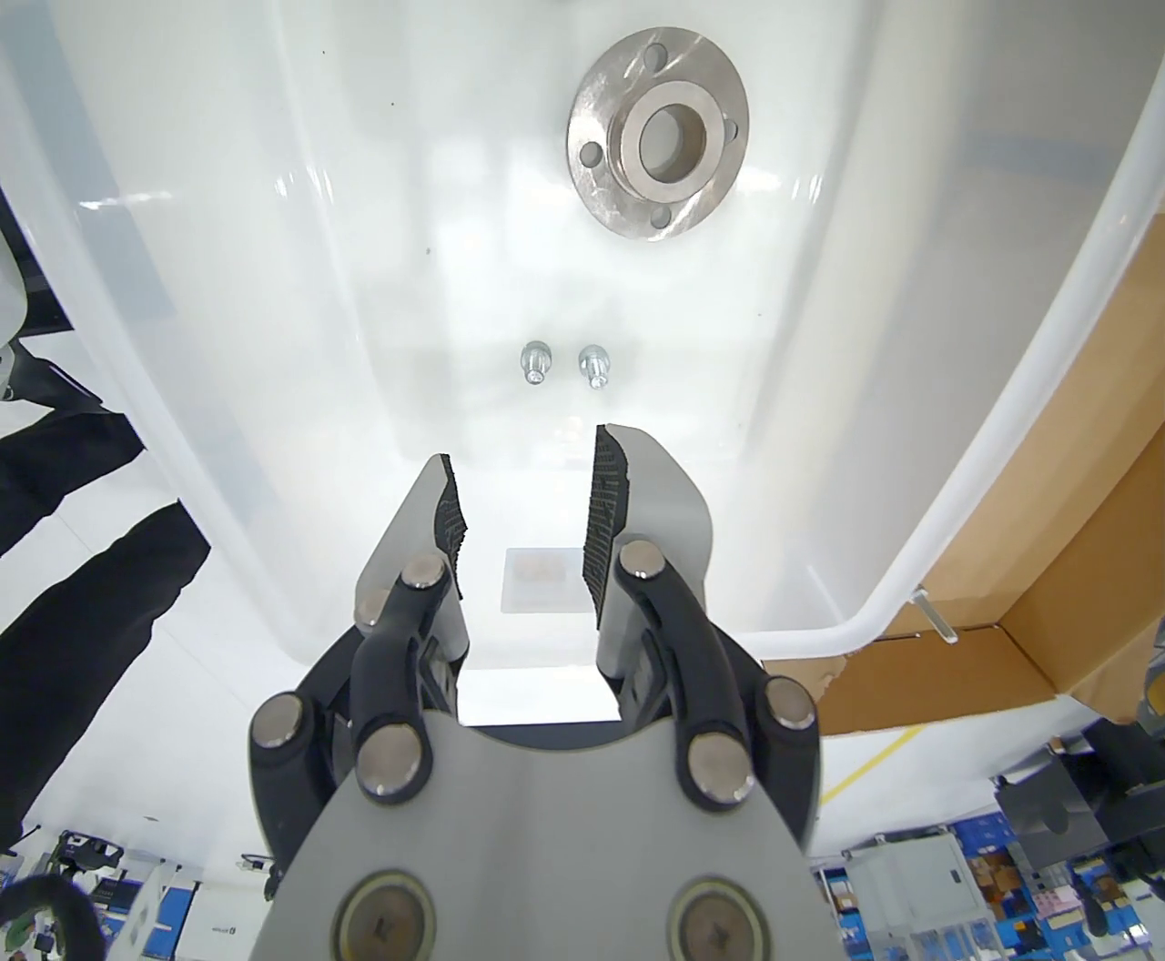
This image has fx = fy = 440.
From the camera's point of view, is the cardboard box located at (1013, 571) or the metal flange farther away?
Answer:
the cardboard box
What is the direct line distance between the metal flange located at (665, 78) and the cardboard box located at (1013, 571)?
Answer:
15.0 inches
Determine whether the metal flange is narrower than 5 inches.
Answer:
yes
